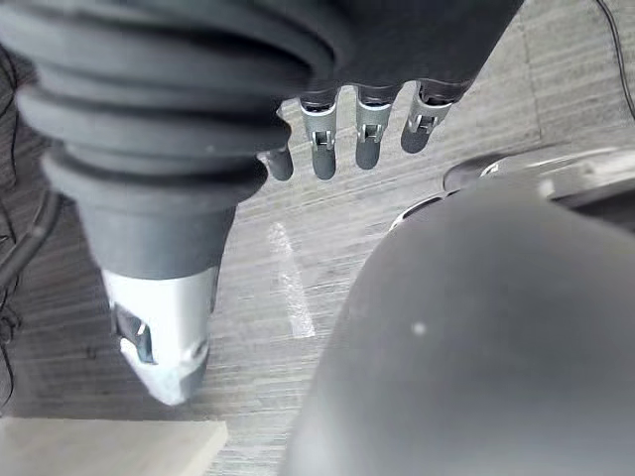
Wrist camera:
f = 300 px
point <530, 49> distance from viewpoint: 47.6 cm.
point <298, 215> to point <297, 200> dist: 3.2 cm.
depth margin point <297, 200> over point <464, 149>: 10.9 cm.
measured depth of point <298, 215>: 64.7 cm.
